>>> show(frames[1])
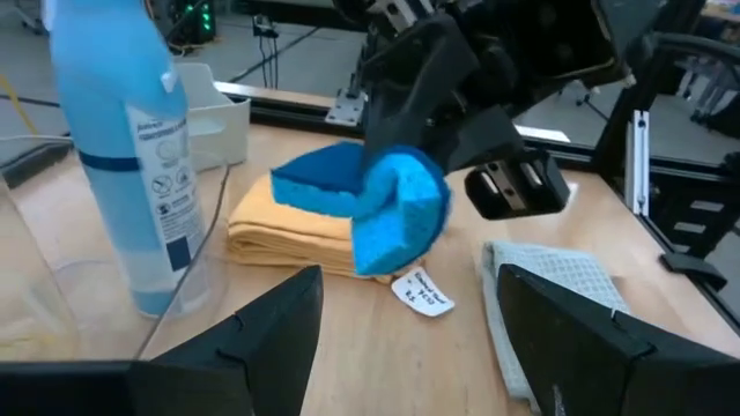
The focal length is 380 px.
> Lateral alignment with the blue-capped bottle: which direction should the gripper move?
left
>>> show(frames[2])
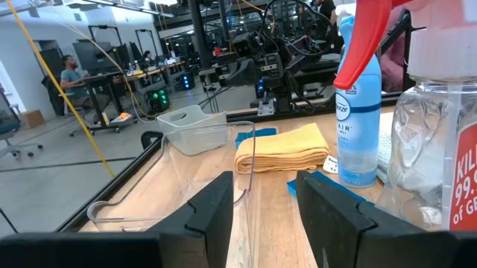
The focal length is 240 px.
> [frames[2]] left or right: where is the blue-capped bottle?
right
